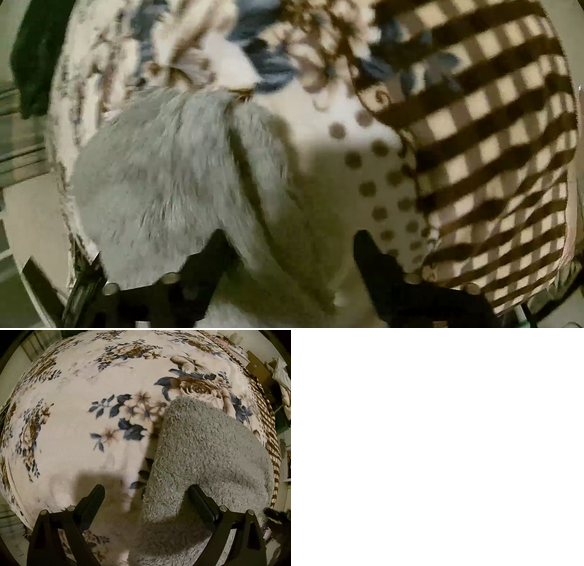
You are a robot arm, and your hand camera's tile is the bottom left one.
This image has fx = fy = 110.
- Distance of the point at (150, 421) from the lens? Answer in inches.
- 7.5 inches.
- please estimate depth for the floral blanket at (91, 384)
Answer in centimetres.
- 20.8 centimetres.
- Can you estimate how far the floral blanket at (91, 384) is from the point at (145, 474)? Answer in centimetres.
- 24.4 centimetres.
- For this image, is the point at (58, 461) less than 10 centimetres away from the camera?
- No.
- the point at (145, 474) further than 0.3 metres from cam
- No.
